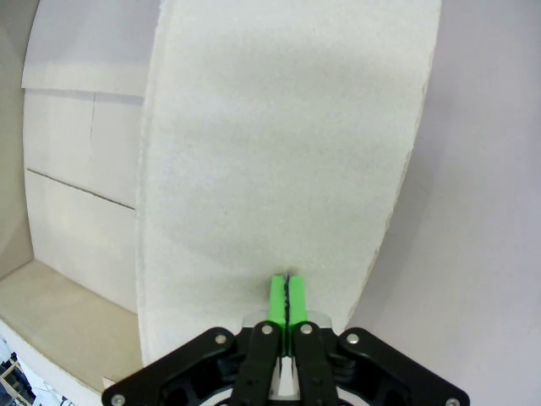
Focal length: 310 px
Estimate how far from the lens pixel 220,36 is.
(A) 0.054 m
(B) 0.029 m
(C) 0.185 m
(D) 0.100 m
D
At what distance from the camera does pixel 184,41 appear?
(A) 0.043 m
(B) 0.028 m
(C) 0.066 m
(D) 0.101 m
D
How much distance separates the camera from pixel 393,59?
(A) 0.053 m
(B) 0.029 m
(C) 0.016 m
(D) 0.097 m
D
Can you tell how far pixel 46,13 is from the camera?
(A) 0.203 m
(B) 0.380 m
A
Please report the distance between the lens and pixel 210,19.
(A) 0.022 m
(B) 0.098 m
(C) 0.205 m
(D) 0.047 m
B
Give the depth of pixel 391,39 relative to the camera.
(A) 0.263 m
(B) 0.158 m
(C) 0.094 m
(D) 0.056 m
C
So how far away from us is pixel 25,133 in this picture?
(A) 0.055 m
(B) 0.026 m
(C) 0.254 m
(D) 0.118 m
C
